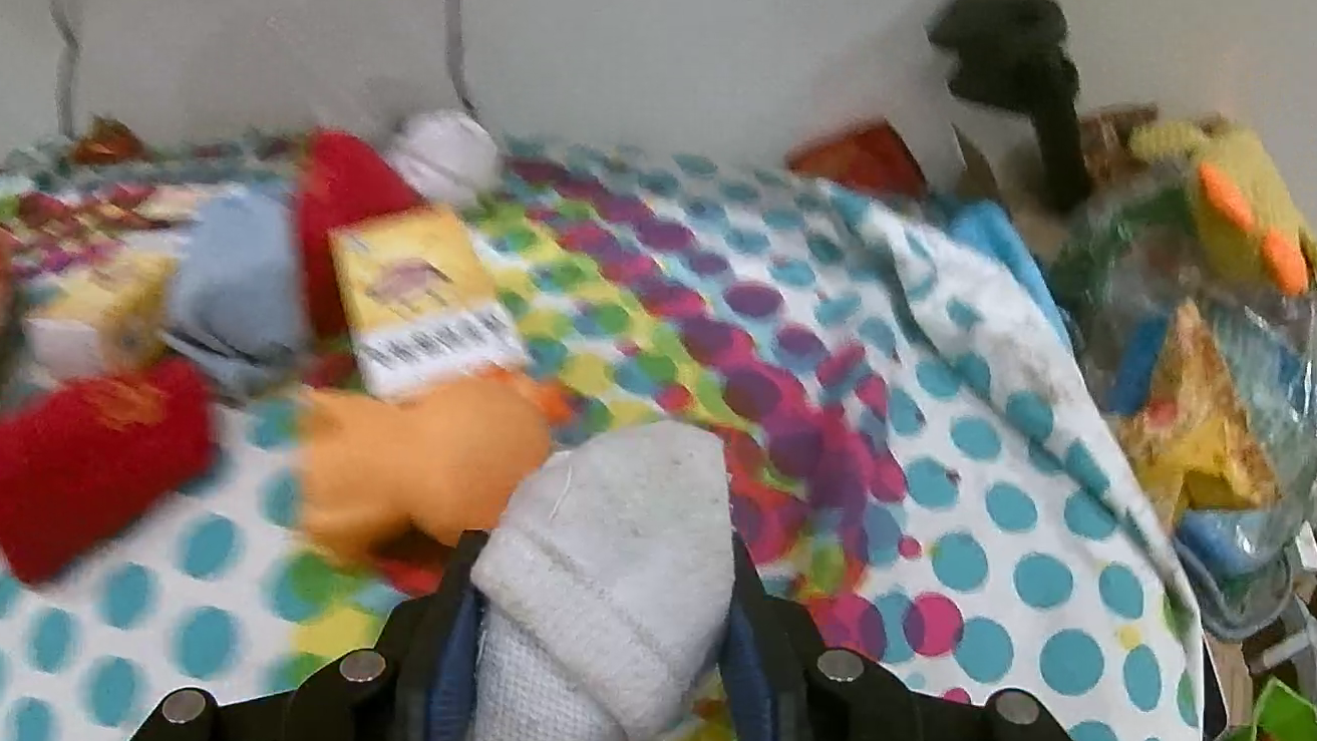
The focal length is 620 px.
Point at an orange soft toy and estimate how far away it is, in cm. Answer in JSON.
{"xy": [443, 459], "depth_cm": 15.0}
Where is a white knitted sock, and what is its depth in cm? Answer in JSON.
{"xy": [605, 568], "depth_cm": 9.1}
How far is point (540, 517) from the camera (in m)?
0.097
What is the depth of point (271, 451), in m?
0.194
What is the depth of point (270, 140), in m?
0.356
